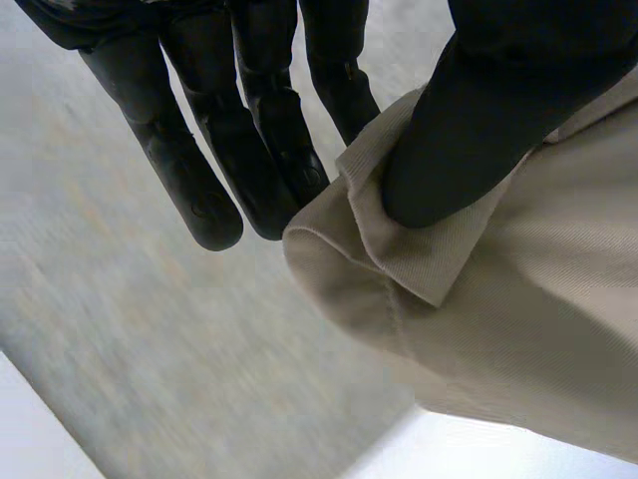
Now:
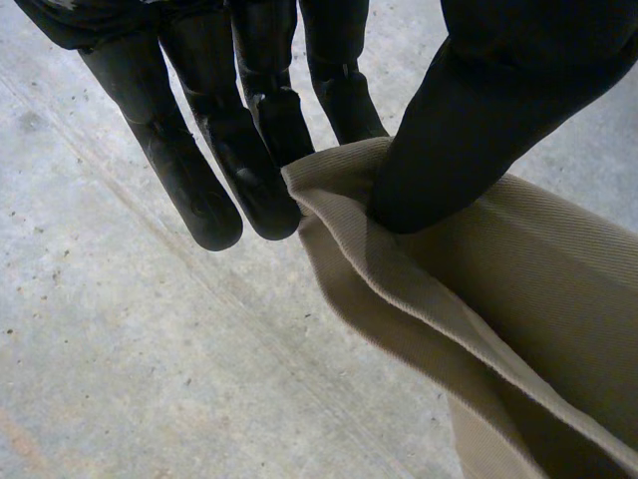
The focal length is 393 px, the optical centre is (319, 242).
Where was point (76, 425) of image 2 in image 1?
[133, 203]
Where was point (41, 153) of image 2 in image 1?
out of view
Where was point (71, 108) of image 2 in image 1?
out of view
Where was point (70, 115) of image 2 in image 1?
out of view
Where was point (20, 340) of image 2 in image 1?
[80, 119]
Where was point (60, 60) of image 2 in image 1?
out of view
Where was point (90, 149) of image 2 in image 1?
out of view
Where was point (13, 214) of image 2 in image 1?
out of view
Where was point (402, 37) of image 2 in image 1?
out of view
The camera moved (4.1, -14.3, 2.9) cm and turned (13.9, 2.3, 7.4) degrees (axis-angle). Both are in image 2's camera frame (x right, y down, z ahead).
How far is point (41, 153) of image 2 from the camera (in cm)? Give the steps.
Match in image 1: out of view, so can't triangulate
Depth by eye ~ 70.1 cm
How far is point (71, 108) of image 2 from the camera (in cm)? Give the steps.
Match in image 1: out of view, so can't triangulate
Depth by eye ~ 73.6 cm
